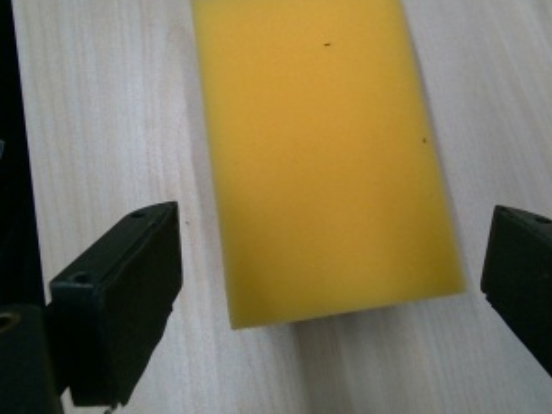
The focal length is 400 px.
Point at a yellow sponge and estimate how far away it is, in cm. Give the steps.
Location: (338, 239)
Endpoints: (213, 163), (428, 127)
Size in the image = √((428 − 213)² + (163 − 127)²) = 218 px
Physical size ≈ 6.7 cm
Distance from the camera = focal length × physical size ÷ size in the image = 400 × 6.7 ÷ 218 = 12.3 cm
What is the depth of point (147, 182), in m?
0.160
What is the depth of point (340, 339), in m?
0.147
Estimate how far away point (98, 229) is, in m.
0.158
